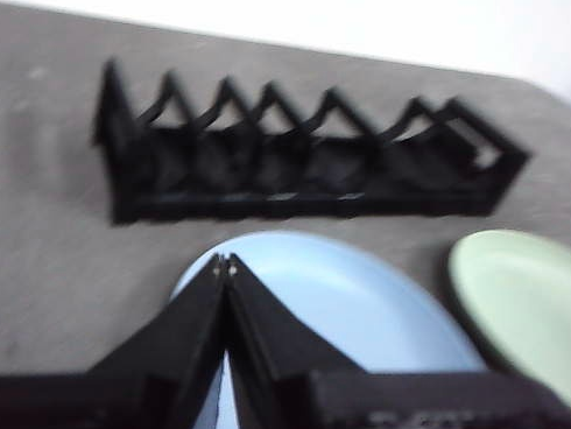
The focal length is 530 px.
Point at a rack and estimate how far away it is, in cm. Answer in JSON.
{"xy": [303, 163], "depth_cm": 43.8}
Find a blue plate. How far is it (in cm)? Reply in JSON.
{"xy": [344, 306], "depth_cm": 38.0}
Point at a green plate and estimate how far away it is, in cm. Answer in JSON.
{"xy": [524, 306], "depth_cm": 43.7}
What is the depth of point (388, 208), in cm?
49.3
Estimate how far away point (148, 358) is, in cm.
8.2
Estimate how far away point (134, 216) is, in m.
0.39
